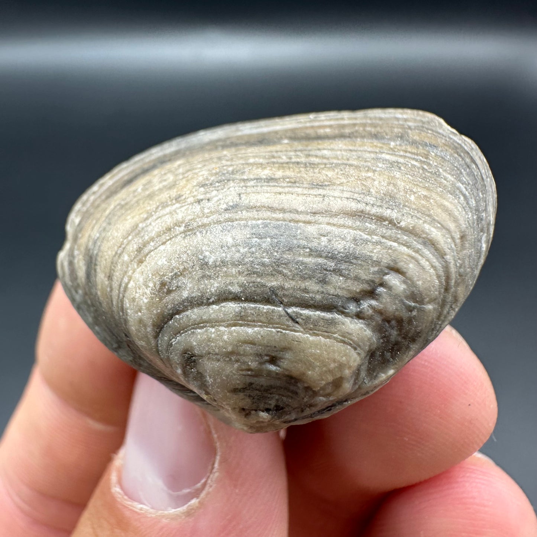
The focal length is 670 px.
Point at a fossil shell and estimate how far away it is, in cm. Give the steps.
Location: (283, 257)
Opposite edges: (73, 302), (492, 212)
Span in pixels = √((492 − 73)² + (302 − 212)²) = 429 px
Physical span ≈ 5.1 cm
Distance from the camera = focal length × physical span ÷ span in pixels = 670 × 5.1 ÷ 429 = 8.0 cm
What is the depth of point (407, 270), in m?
0.078
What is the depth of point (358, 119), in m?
0.093
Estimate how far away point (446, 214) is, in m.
0.081
